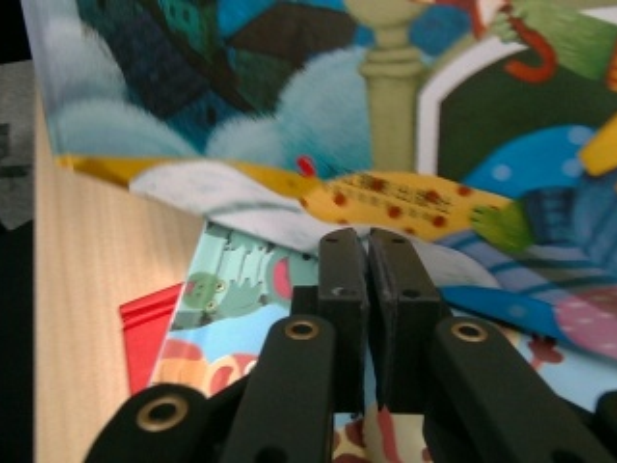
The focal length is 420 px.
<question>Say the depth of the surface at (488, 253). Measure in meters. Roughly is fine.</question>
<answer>About 0.12m.</answer>
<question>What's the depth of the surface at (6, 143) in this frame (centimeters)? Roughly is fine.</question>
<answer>About 129cm.</answer>
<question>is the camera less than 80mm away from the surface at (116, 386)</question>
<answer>No.</answer>
